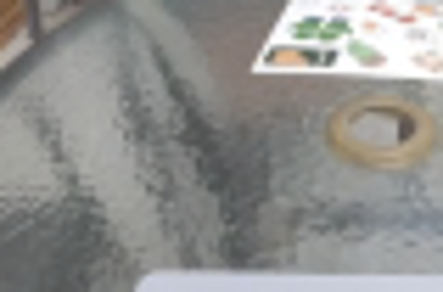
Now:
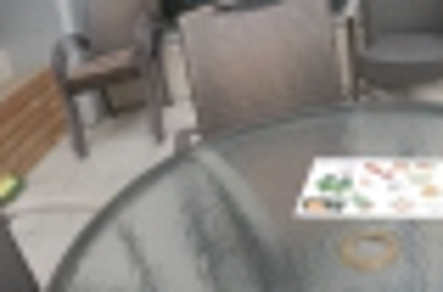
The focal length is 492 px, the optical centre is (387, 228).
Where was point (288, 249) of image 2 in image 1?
[242, 128]
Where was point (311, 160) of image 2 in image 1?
[285, 1]
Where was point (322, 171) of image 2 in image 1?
[301, 12]
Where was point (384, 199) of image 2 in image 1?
[402, 51]
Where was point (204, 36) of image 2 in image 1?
out of view
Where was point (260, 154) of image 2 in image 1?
out of view
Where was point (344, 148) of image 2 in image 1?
out of view
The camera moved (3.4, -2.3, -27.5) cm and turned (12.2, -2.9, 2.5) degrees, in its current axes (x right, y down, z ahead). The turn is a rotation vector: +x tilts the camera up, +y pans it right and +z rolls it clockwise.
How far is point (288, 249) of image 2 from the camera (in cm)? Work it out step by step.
In image 1: (242, 128)
Lens distortion: too large to triangulate
Estimated depth: about 63.0 cm
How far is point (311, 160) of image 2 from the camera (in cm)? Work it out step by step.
In image 1: (285, 1)
Lens distortion: too large to triangulate
Estimated depth: about 81.2 cm
